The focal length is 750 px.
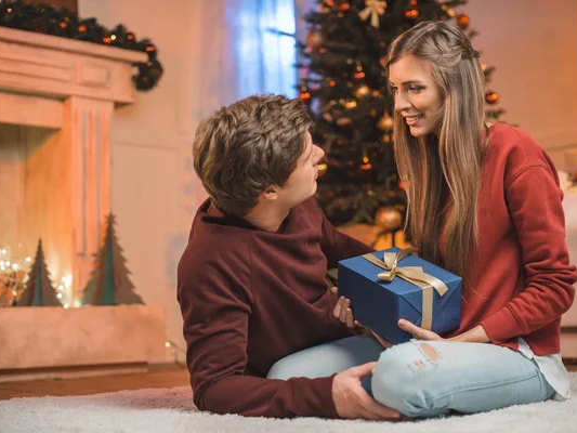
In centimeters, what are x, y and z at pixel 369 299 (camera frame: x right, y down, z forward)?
(16, 16, 149)

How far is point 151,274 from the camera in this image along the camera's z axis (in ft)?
14.8

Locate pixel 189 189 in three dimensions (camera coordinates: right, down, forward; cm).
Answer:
(-62, -17, 470)

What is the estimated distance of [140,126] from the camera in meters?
4.48

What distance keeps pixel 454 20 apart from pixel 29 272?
3.20m

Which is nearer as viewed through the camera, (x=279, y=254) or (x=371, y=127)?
(x=279, y=254)

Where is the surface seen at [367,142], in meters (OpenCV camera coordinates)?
(0.43, -0.41, 4.12)

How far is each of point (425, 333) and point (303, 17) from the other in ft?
11.0

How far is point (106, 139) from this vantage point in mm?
4083

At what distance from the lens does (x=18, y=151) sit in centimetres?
428

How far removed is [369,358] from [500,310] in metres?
0.34

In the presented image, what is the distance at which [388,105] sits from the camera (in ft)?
13.2

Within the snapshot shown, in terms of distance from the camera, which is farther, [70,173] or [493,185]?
[70,173]

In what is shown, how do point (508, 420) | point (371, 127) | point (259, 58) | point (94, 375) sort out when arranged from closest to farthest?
point (508, 420)
point (94, 375)
point (371, 127)
point (259, 58)

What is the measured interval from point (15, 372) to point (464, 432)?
2598 mm

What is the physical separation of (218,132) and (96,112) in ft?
9.05

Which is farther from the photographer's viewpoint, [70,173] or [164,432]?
[70,173]

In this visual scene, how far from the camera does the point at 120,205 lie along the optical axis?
442 centimetres

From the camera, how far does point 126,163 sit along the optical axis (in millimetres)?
4451

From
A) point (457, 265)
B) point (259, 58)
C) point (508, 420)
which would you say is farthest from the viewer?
point (259, 58)

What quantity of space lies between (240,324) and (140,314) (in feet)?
7.34

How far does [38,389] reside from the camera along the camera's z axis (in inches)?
110

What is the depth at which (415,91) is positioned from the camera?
5.19 ft
